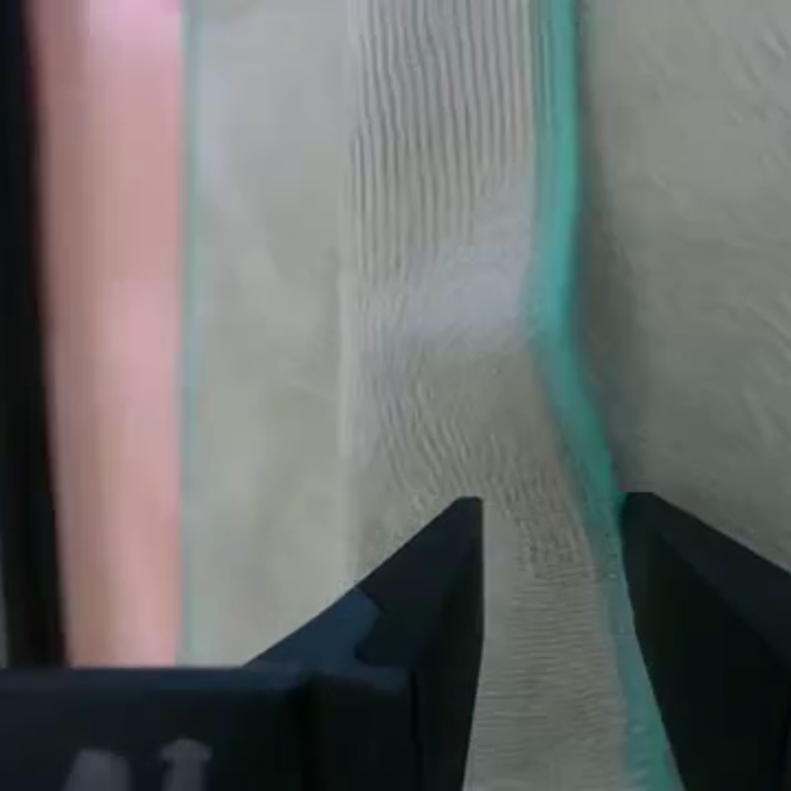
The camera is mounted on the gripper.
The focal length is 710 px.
### Give the distance from the end effector fingertips to the teal hem at (556, 330). In centimeters, please.
3.3 cm

